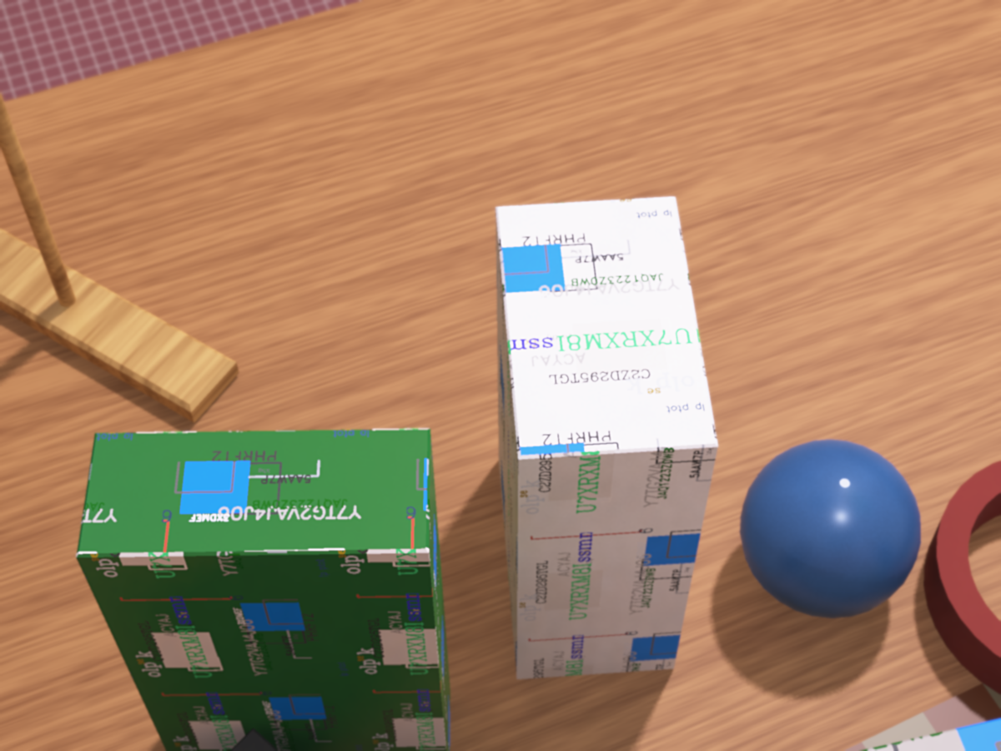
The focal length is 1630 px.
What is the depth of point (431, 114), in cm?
77.8
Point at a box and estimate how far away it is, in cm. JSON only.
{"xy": [599, 433], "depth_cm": 48.7}
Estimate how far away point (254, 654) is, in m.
0.491
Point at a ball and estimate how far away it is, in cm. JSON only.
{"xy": [830, 528], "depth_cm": 58.0}
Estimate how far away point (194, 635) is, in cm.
48.0
